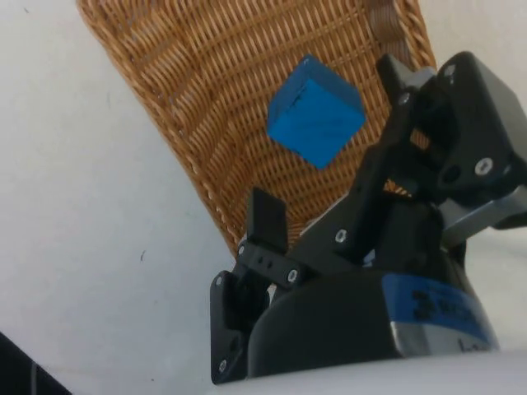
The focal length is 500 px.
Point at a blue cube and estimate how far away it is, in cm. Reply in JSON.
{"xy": [315, 109], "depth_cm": 33.3}
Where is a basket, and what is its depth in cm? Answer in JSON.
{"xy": [206, 106], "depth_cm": 38.7}
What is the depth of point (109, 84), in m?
0.41
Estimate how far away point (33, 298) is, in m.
0.57
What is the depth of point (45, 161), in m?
0.46
